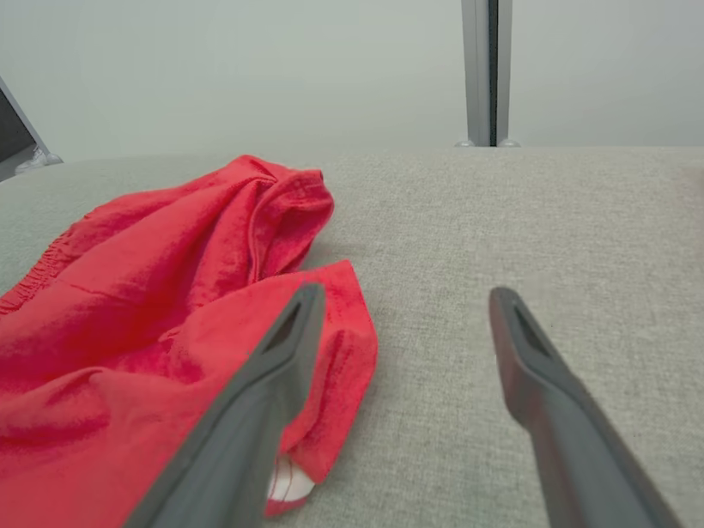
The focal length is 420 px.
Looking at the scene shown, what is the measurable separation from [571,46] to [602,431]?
2.087 ft

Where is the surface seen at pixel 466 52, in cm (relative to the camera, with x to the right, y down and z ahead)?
(16.8, -31.0, 60.6)

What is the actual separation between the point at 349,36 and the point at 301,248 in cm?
52.6

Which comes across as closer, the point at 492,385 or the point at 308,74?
the point at 492,385

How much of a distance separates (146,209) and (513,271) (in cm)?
23.6

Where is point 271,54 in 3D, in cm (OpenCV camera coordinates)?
(-12.9, -34.4, 72.3)

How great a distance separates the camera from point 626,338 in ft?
0.589

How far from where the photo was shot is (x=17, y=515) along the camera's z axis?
17.2 cm

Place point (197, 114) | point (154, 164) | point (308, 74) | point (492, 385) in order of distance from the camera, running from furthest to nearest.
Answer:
point (197, 114) → point (308, 74) → point (154, 164) → point (492, 385)

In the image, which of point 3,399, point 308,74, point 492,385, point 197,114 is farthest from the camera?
point 197,114

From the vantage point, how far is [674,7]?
1.544 ft

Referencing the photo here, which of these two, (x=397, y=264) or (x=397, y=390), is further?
(x=397, y=264)

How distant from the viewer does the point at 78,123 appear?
1003mm

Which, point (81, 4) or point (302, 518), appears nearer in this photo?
point (302, 518)

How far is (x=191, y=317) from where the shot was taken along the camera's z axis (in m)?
0.193

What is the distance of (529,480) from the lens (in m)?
0.146

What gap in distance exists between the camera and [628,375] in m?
0.166

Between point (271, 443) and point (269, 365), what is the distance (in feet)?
0.045

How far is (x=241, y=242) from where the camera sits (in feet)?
0.780

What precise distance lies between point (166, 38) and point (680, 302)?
2.842 ft

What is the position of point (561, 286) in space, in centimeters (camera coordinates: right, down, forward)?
(11.2, 1.2, 21.3)

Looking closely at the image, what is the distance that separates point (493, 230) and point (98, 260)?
22.3 cm

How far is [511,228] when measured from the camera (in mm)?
262
